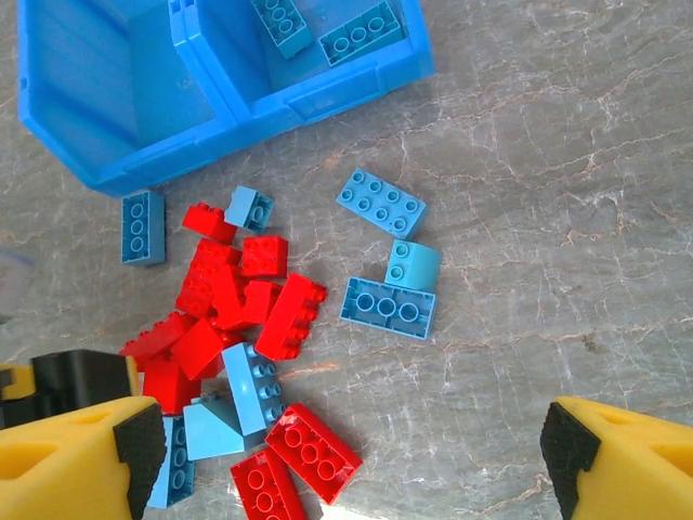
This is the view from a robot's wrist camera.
- A gripper sweeps horizontally across the image from the left edge to the right edge. Which does it pass first, the outer blue brick at pixel column 371, row 197 or the light blue brick at pixel column 143, row 248?
- The light blue brick
- If a tool sweeps the red lego at pixel column 306, row 444 rightward in the camera image, does the red lego at pixel column 306, row 444 get closer to the light blue brick at pixel column 143, row 248?
- No
- If this photo were flipped upside down, would the red lego at pixel column 306, row 444 appear below the light blue brick at pixel column 143, row 248?
- No
- If a banner gradually covered the image from the bottom up, which of the red lego at pixel column 306, row 444 or the outer blue brick at pixel column 371, row 197 would be hidden first?
- The red lego
